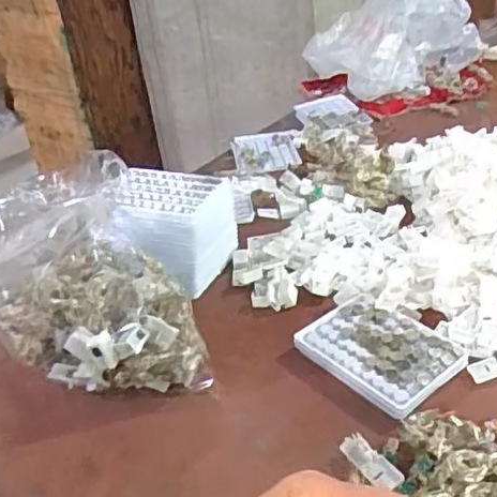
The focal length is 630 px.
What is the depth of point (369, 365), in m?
0.556
